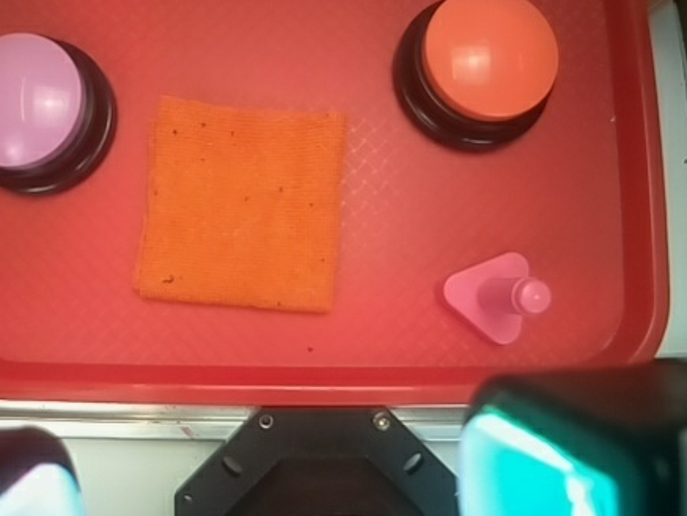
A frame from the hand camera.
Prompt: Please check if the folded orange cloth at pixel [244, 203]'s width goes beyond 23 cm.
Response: no

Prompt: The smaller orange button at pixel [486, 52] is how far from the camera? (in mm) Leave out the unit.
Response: 254

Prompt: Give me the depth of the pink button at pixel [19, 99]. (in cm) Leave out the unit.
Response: 25.2

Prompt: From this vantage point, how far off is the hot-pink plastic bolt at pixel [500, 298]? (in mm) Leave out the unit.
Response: 266

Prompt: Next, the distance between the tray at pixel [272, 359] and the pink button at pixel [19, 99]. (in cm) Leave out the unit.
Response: 18.4

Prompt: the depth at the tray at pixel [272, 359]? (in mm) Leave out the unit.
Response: 278

